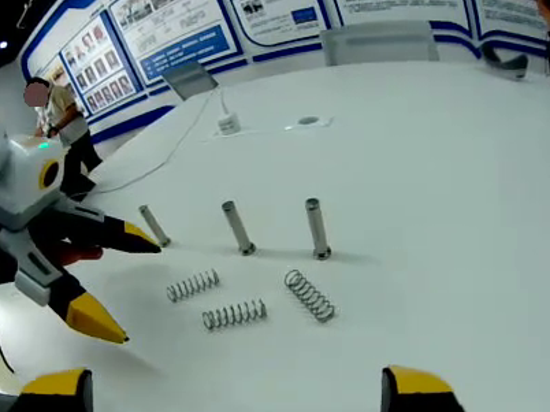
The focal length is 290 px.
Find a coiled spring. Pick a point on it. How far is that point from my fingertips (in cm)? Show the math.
Where the fingertips would meet: pixel (246, 368), depth ≈ 12.5 cm
Coiled spring: pixel (200, 282), depth ≈ 27.9 cm
Forward = object depth − fingertip depth = 27.9 − 12.5 = 15.4 cm
Right of the fingertips ≈ -4.1 cm
Down from the fingertips ≈ -1.7 cm
Straight-line distance = √(forward² + right² + down²) = √(15.4² + (-4.1)² + (-1.7)²) = 16.0 cm
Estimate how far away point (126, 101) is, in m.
2.815
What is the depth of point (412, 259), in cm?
21.0
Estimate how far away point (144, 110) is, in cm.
281.8
